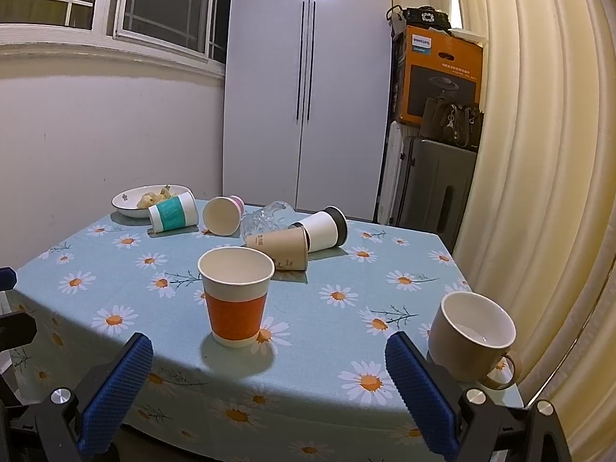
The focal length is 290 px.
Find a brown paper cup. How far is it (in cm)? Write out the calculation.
Location: (284, 246)
Opposite edges: (276, 231), (276, 268)
Apparent size = 268 − 231 = 37 px
True size ≈ 5.6 cm
Distance = focal length × true size ÷ apparent size = 290 × 5.6 ÷ 37 = 43.9 cm
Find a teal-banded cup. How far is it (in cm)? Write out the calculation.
Location: (177, 212)
Opposite edges: (150, 220), (196, 206)
Apparent size = √((196 − 150)² + (220 − 206)²) = 48 px
True size ≈ 9.5 cm
Distance = focal length × true size ÷ apparent size = 290 × 9.5 ÷ 48 = 57.4 cm
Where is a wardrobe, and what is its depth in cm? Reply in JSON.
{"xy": [308, 60], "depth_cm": 140.6}
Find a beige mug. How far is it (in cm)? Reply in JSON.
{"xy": [468, 351], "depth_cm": 22.0}
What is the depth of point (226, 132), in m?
1.72
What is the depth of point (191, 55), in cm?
121.0
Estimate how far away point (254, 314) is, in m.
0.28
